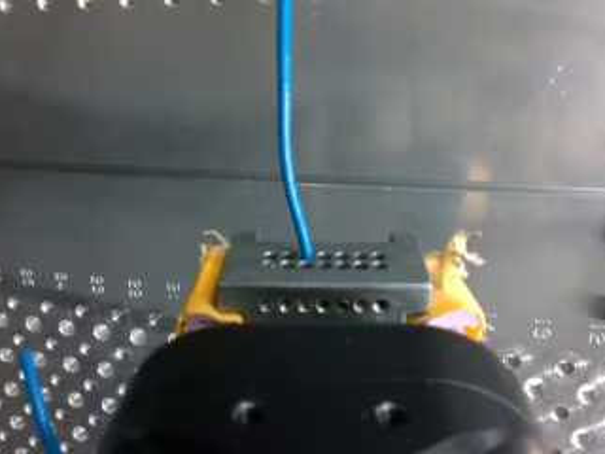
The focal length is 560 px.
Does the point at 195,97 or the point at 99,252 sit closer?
the point at 195,97

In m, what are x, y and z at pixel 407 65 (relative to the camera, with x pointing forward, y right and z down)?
(0.209, 0.039, -0.060)

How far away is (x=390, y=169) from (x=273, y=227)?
0.185 ft

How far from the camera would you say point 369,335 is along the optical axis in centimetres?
8.5

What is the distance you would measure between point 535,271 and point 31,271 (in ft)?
0.768

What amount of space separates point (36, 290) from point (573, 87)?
0.257 meters

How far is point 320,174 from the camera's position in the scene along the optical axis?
22.9cm

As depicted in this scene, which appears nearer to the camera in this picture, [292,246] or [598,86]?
[292,246]

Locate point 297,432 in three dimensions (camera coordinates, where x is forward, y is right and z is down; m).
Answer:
(0.069, -0.001, 0.025)

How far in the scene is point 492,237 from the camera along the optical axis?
0.215 metres

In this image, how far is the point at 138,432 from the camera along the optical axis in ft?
0.233

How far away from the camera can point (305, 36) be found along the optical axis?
8.58 inches

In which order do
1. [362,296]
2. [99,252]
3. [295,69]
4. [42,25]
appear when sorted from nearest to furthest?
[362,296]
[295,69]
[42,25]
[99,252]

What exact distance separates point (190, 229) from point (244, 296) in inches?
5.76

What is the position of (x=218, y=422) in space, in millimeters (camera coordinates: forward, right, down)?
(71, -11, 24)

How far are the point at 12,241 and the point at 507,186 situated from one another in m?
0.232

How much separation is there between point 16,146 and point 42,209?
31 millimetres

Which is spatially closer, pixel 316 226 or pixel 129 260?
pixel 316 226

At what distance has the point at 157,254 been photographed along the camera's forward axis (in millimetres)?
261

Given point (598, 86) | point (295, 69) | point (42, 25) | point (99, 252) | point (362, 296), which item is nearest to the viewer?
point (362, 296)

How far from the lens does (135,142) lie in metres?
0.251

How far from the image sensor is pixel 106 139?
0.834 feet

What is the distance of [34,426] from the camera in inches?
12.23
